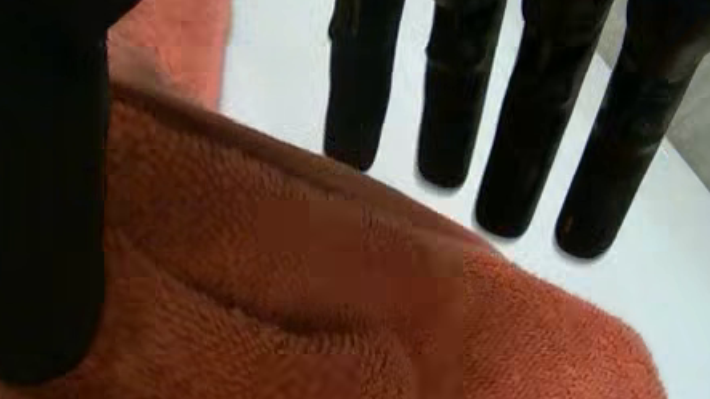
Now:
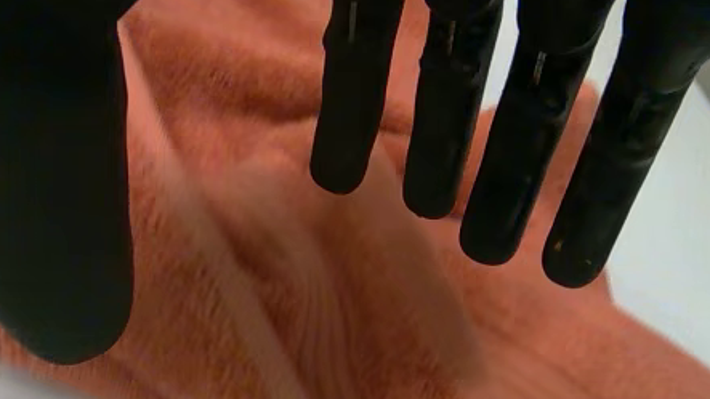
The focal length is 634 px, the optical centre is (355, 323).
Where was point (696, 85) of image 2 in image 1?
out of view
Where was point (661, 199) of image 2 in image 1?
[705, 324]
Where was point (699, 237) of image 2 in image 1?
out of view
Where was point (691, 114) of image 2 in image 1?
out of view
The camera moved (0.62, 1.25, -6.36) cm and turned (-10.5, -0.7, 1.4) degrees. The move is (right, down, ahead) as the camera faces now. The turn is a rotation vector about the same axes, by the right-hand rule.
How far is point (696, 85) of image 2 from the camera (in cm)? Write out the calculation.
Same point in image 1: out of view, so can't triangulate
Depth by eye ~ 57.8 cm
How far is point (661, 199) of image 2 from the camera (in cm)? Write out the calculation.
Same point in image 1: (705, 324)
Lens distortion: small
Corrected for the turn = (705, 324) rotated by (10.5, 0.7, -1.4) degrees = (720, 197)
Shift in x = 720 - 661 = 59 px
Pixels from centre = 720 - 355 = 365 px
Depth = (focal length * move right - pixels from centre * move ahead) / shift = (634 * 0.62 - 365 * (-6.36)) / 59 = (393.08 - (-2321.4)) / 59 = 2714.48 / 59 = 46.0 cm
